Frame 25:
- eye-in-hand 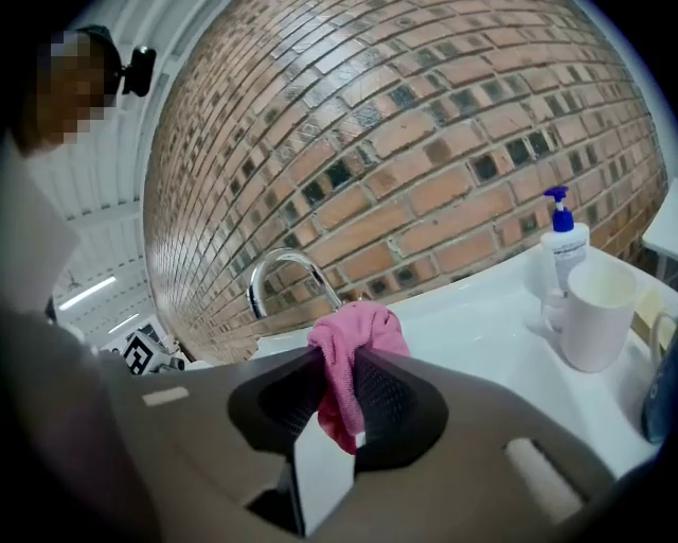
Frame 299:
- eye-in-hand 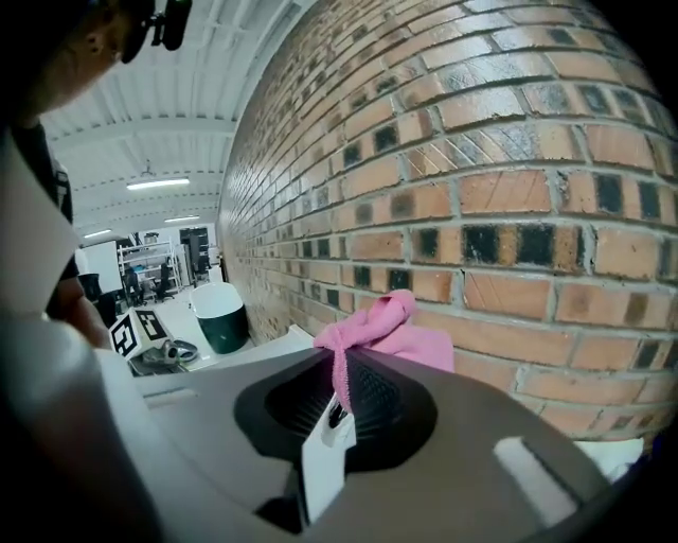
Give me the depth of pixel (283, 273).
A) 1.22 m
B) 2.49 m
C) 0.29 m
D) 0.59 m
D) 0.59 m
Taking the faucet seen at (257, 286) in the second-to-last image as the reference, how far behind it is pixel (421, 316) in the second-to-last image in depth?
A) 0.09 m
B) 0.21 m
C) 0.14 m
A) 0.09 m
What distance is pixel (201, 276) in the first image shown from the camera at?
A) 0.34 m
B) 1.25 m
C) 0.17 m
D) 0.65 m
D) 0.65 m
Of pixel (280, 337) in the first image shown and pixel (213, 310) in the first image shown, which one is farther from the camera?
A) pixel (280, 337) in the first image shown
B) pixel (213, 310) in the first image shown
B) pixel (213, 310) in the first image shown
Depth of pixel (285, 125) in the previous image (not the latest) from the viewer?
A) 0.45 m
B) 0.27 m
B) 0.27 m
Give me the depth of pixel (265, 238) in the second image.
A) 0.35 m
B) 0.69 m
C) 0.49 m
B) 0.69 m
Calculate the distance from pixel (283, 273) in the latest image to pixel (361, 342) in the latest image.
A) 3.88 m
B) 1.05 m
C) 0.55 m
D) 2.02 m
C) 0.55 m
